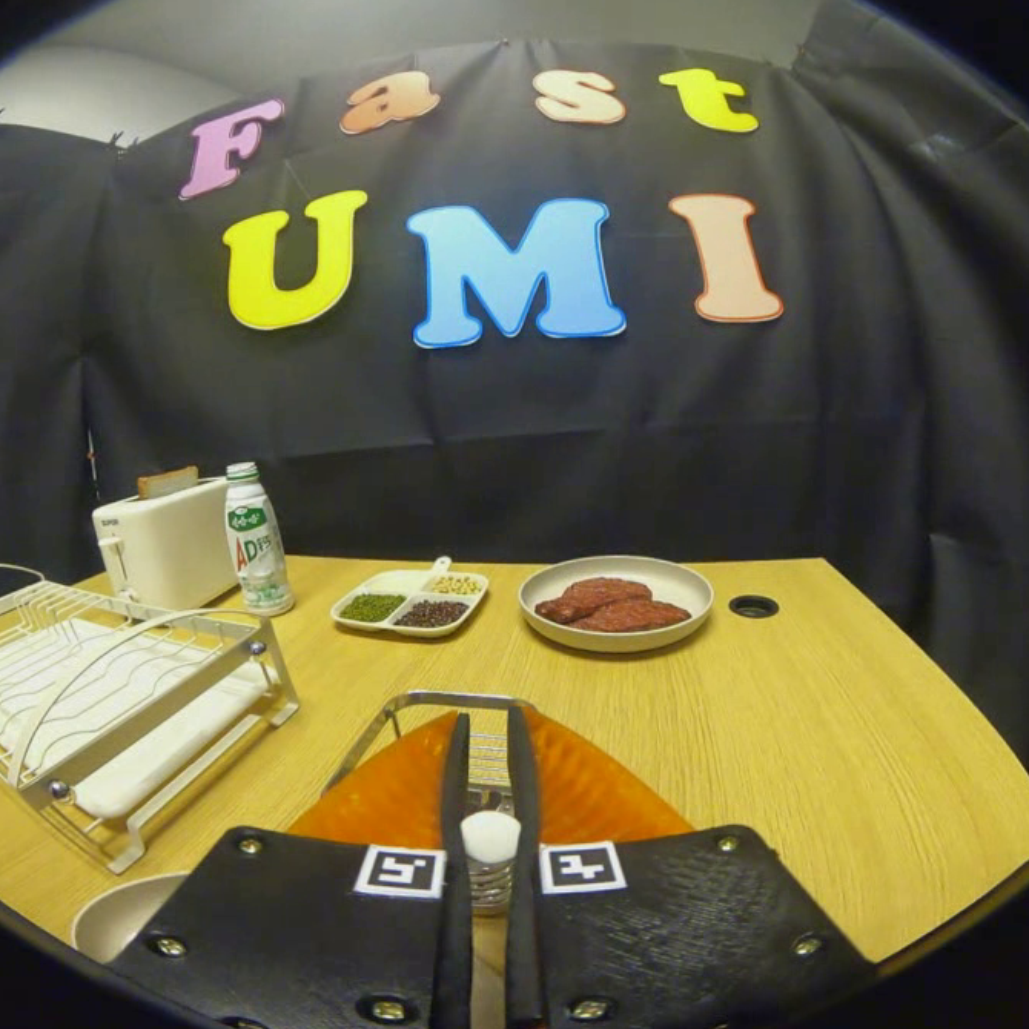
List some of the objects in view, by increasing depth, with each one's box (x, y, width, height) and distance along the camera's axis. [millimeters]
1. brown meat patty: [570, 599, 121, 34], 479 mm
2. white toaster: [92, 478, 145, 132], 493 mm
3. white bottle: [224, 462, 71, 152], 512 mm
4. brown meat patty: [534, 577, 117, 47], 534 mm
5. white divided plate: [519, 556, 195, 97], 559 mm
6. blue letter M: [405, 198, 220, 151], 719 mm
7. yellow letter U: [223, 190, 146, 140], 762 mm

